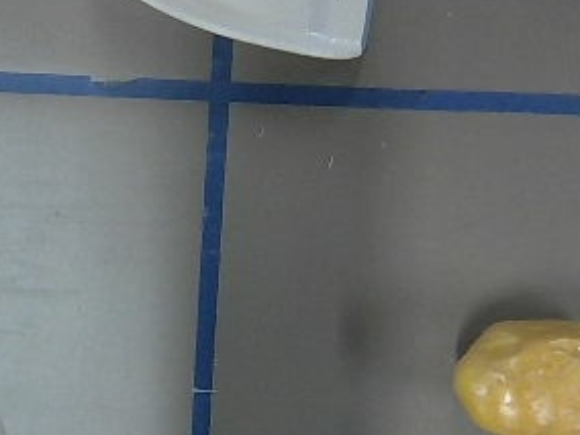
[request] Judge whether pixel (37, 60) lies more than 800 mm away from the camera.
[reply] no
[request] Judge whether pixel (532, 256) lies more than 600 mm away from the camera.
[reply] no
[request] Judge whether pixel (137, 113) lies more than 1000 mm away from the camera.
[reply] no
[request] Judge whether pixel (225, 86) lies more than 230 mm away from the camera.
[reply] yes
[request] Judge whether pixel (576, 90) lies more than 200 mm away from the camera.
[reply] yes
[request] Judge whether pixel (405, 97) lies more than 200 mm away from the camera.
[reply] yes
